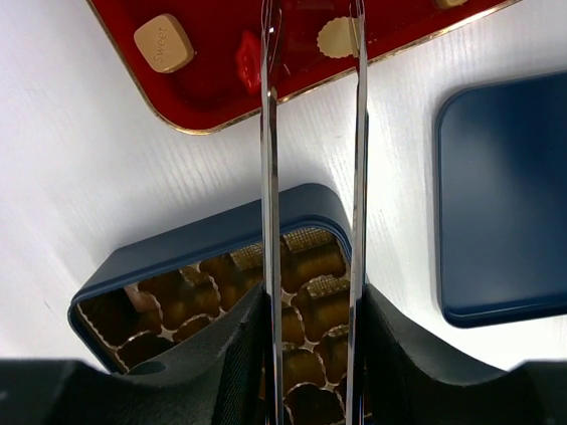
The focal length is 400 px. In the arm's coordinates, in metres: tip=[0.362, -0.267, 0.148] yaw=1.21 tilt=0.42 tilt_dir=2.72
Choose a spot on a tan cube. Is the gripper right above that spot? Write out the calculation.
Tan cube: at (162, 40)
Spot straight below the gripper: (310, 211)
Error right in the picture: about -0.080 m
Error up in the picture: about 0.086 m
Picture right, in the arm's axes = (cos(yaw), sin(yaw)) = (cos(1.21), sin(1.21)) = (0.353, 0.936)
Picture up, in the arm's axes = (-sin(yaw), cos(yaw)) = (-0.936, 0.353)
Move = error right * picture right + error up * picture up = -0.080 * (0.353, 0.936) + 0.086 * (-0.936, 0.353) = (-0.109, -0.045) m
New position = tip + move = (0.362, -0.267) + (-0.109, -0.045) = (0.253, -0.312) m
Distance to move = sqrt((-0.109)^2 + (-0.045)^2) = 0.118 m
Lined up (within 0.02 m)? 0.118 >= 0.02, so no
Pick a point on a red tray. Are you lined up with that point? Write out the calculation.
Red tray: at (199, 99)
Spot straight below the gripper: (310, 211)
Error right in the picture: about -0.066 m
Error up in the picture: about 0.054 m
Picture right, in the arm's axes = (cos(yaw), sin(yaw)) = (cos(1.21), sin(1.21)) = (0.353, 0.936)
Picture up, in the arm's axes = (-sin(yaw), cos(yaw)) = (-0.936, 0.353)
Move = error right * picture right + error up * picture up = -0.066 * (0.353, 0.936) + 0.054 * (-0.936, 0.353) = (-0.074, -0.043) m
New position = tip + move = (0.362, -0.267) + (-0.074, -0.043) = (0.288, -0.310) m
Distance to move = sqrt((-0.074)^2 + (-0.043)^2) = 0.086 m
Lined up (within 0.02 m)? 0.086 >= 0.02, so no
